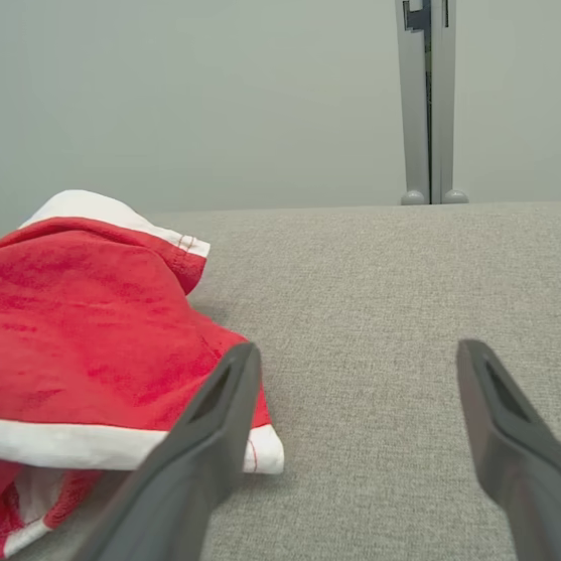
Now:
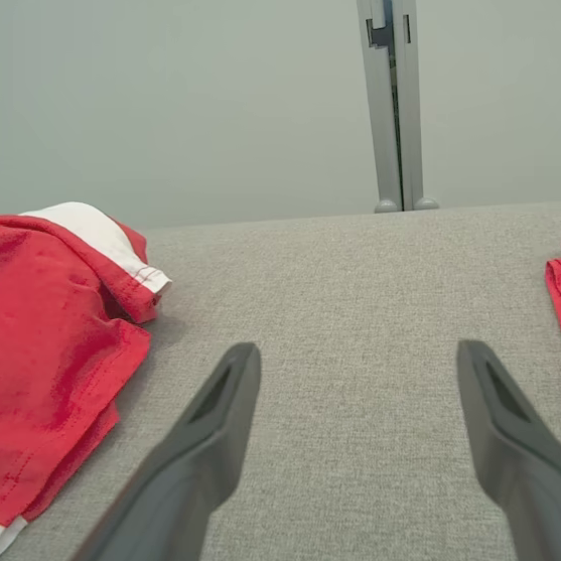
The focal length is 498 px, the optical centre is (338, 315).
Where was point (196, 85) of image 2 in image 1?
[224, 65]
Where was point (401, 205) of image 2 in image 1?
[429, 197]
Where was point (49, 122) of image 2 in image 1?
[73, 99]
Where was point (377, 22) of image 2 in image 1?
[414, 4]
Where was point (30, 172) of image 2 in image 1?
[53, 149]
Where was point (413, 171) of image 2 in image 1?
[443, 161]
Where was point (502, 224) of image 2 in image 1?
[543, 222]
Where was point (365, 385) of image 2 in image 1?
[397, 393]
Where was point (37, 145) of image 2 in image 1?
[61, 122]
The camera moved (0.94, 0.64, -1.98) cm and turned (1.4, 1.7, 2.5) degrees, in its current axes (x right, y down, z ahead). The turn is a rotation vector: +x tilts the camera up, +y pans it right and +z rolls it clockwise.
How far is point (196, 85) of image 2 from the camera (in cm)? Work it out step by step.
Same point in image 1: (224, 65)
Lens distortion: small
With the camera's turn undone = (224, 65) rotated by (-1.4, -1.7, -2.5) degrees = (199, 84)
Shift in x = 199 − 196 = 3 px, too small to triangulate
Depth by eye ≈ 77.6 cm
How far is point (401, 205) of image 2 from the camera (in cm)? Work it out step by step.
Same point in image 1: (429, 197)
Lens distortion: small
With the camera's turn undone = (429, 197) rotated by (-1.4, -1.7, -2.5) degrees = (408, 207)
Shift in x = 408 − 401 = 7 px, too small to triangulate
Depth by eye ≈ 84.6 cm
